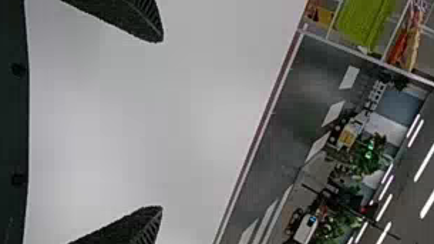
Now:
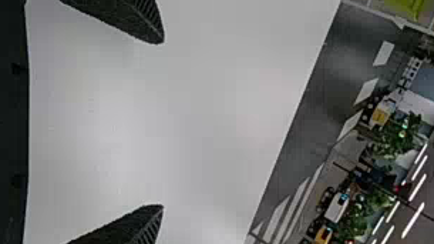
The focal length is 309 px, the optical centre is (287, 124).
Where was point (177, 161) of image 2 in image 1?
[135, 191]
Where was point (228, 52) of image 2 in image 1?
[184, 94]
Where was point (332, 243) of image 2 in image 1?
out of view
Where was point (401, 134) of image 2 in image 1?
[368, 155]
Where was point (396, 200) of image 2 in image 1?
[364, 220]
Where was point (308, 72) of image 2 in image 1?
[263, 105]
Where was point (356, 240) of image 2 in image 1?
out of view
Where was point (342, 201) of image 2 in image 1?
[311, 223]
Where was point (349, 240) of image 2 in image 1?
out of view
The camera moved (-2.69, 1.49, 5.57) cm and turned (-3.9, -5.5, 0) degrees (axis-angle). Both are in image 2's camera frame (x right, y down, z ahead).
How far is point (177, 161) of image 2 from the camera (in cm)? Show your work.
Match in image 1: (135, 191)
Lens distortion: small
With the camera's turn undone = (135, 191) rotated by (3.9, 5.5, 0) degrees = (172, 167)
Disparity in y = 167 − 161 = 6 px, too small to triangulate
Depth ≈ 34.1 cm
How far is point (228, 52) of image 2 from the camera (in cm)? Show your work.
Match in image 1: (184, 94)
Lens distortion: small
With the camera's turn undone = (184, 94) rotated by (3.9, 5.5, 0) degrees = (215, 74)
Disparity in y = 74 − 52 = 22 px
Pixels from centre = 74 − 124 = -50 px
Depth = (focal length × move down − pixels from centre × move ahead) ÷ disparity = (309 × 1.49 − (-50) × 5.57) ÷ 22 = (460.41 − (-278.5)) ÷ 22 = 738.91 ÷ 22 = 33.6 cm
